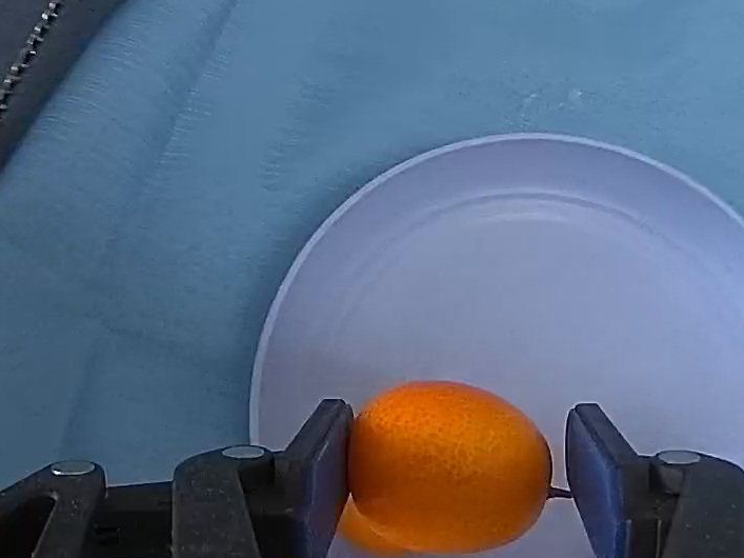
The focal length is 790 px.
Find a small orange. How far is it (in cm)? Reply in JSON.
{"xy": [448, 471], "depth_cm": 12.7}
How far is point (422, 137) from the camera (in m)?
0.28
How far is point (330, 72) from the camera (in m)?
0.29
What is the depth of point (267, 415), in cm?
21.2
